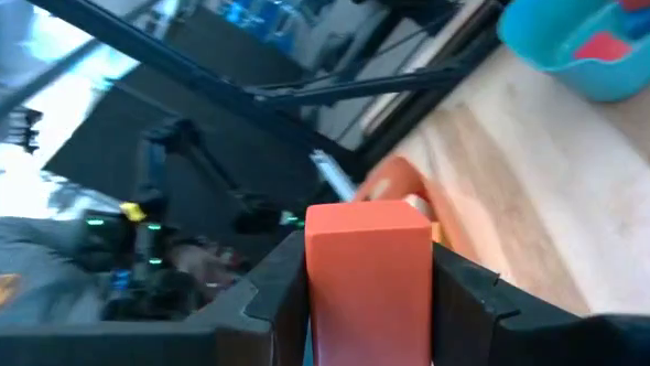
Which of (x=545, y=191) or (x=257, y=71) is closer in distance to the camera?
(x=545, y=191)

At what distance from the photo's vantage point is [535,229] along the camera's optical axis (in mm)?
325

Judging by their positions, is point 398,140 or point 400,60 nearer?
point 398,140

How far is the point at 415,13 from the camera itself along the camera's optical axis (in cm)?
81.8

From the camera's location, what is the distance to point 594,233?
28.1 cm

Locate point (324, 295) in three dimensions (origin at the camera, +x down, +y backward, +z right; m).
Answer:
(0.026, -0.082, 0.000)

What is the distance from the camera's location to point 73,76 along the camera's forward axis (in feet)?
10.55

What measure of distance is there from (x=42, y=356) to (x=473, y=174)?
446 mm

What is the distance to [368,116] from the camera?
72.2 centimetres

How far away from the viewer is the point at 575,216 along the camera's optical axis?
0.983 ft

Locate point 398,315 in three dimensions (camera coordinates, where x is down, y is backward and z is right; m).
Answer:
(0.031, -0.083, 0.017)

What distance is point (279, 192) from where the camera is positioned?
862mm

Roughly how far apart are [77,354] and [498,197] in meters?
0.40

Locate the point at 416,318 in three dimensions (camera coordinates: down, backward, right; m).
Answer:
(0.032, -0.083, 0.022)

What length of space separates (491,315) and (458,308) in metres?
0.01

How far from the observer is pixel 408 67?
69.7 centimetres

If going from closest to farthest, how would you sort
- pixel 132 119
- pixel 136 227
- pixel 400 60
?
pixel 136 227 < pixel 400 60 < pixel 132 119

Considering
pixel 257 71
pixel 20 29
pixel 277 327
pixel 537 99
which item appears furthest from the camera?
pixel 20 29

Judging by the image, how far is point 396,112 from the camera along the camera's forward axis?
0.64 meters

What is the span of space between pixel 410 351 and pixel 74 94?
3.94 meters

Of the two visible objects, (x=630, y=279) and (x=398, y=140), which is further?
(x=398, y=140)

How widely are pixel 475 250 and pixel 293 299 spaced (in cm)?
34.3

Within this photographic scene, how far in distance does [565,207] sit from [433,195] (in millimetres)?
124
